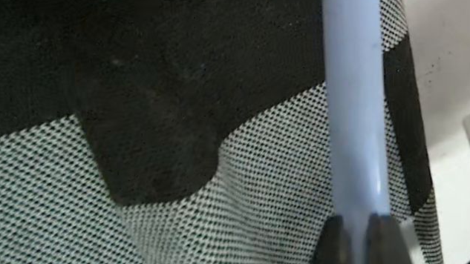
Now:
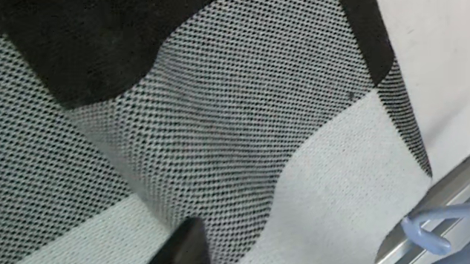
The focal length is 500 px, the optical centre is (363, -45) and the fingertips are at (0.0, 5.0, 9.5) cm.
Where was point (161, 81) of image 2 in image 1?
[222, 185]
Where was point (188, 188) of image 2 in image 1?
out of view
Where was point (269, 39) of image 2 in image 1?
[319, 152]
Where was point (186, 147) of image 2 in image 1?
[236, 261]
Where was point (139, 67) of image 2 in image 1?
[207, 169]
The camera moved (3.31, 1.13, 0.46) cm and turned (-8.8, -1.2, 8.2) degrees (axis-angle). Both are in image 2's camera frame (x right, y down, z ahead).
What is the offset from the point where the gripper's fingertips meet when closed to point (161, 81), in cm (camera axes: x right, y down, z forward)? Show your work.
Same point in image 1: (222, 185)
Lens distortion: small
Corrected for the turn = (222, 185) rotated by (8.8, 1.2, -8.2) degrees = (268, 112)
Disparity in x = 268 - 161 = 107 px
Pixels from centre = 268 - 363 = -95 px
Depth = (focal length · move right - pixels from centre · move ahead) / disparity = (500 · 3.31 - (-95) · 0.46) / 107 = (1655 - (-43.7)) / 107 = 1698.7 / 107 = 15.9 cm
Right of the camera ≈ -6.4 cm
Down from the camera ≈ 3.8 cm
From the fingertips = (right, down, depth) - fingertips = (-6.4, 3.8, 15.9) - (0.0, 5.0, 9.5) = (-6.4, -1.2, 6.4) cm
Between the fingers? no
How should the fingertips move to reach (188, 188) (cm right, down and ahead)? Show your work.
Same point in image 1: out of view, so can't triangulate
Depth ≈ 17.1 cm
Right of the camera ≈ -6.0 cm
Down from the camera ≈ 7.5 cm
From the fingertips = (right, down, depth) - fingertips = (-6.0, 7.5, 17.1) - (0.0, 5.0, 9.5) = (-6.0, 2.5, 7.6) cm
Between the fingers? no
